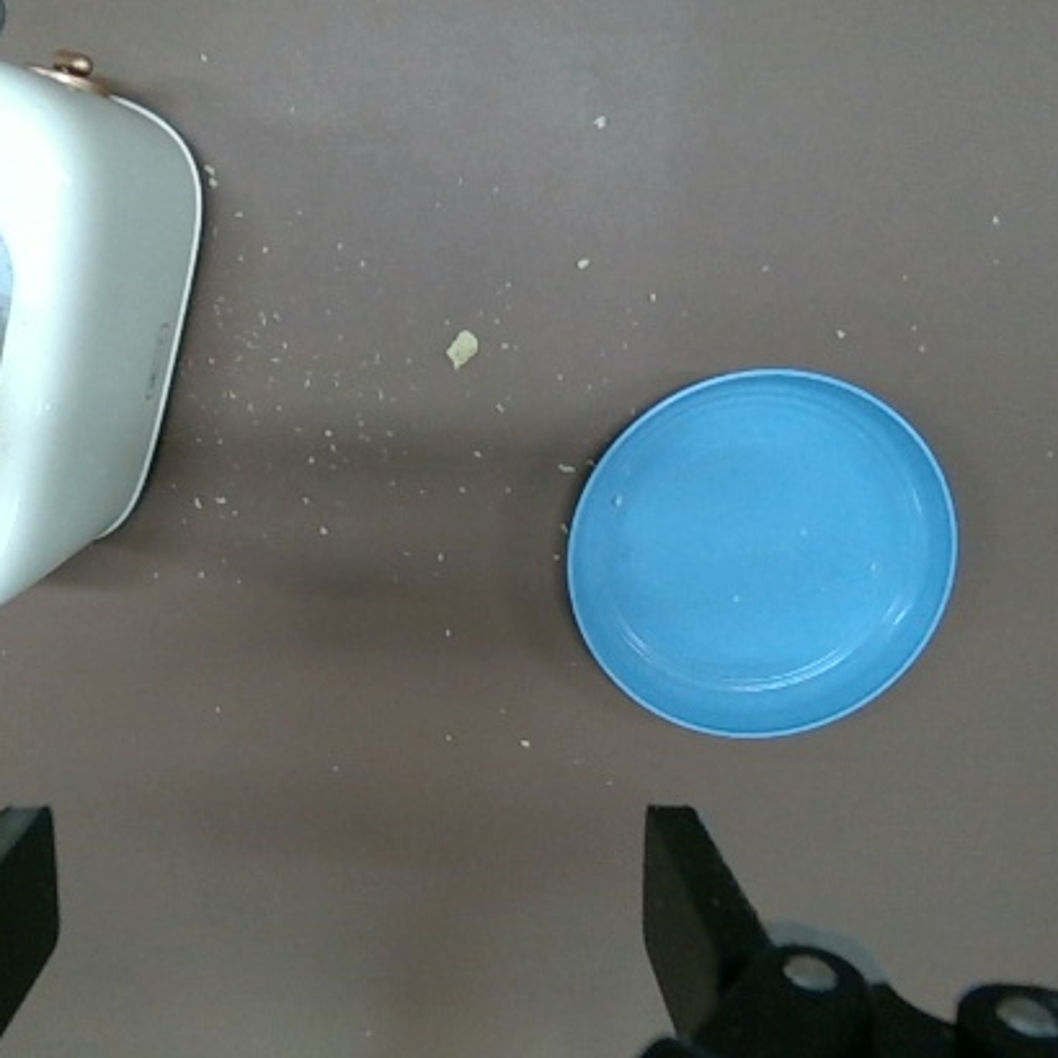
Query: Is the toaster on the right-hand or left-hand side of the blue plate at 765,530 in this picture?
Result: left
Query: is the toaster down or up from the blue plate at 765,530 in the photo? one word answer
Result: up
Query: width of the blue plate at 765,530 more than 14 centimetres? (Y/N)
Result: Y
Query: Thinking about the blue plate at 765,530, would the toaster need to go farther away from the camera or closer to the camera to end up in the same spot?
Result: farther
